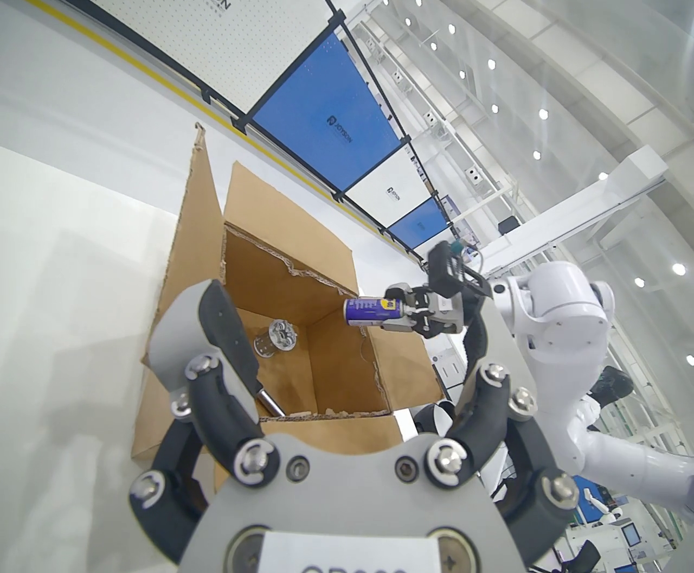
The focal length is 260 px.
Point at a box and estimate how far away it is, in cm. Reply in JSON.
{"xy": [338, 387], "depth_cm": 49.2}
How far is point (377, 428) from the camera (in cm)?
36.3
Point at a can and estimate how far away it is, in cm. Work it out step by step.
Location: (360, 311)
Endpoints: (343, 312), (404, 312)
Size in the image = 404 - 343 = 61 px
Real size ~ 9.7 cm
Distance from the camera = focal length * real size / size in the image = 260 * 9.7 / 61 = 41.3 cm
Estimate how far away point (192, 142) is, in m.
1.565
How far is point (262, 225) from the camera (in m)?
0.371
